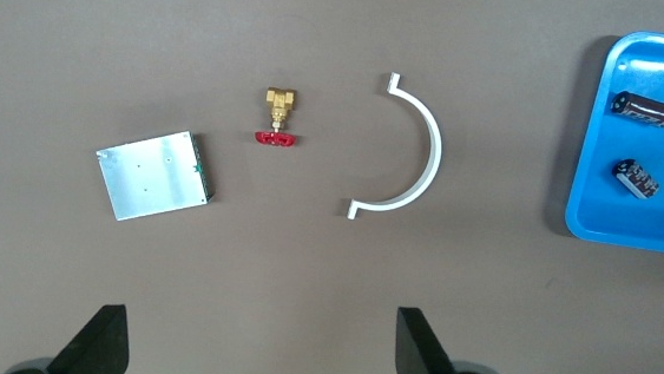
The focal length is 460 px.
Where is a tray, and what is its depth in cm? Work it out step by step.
Position in the image: (605, 214)
Edge pixels: (614, 45), (614, 243)
Size in the image = 243 - 45 = 198 px
Physical size ≈ 25.1 cm
Distance = focal length × physical size / size in the image = 460 × 25.1 / 198 = 58.3 cm
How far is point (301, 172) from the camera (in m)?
0.626
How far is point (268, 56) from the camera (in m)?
0.599
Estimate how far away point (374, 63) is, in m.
0.592
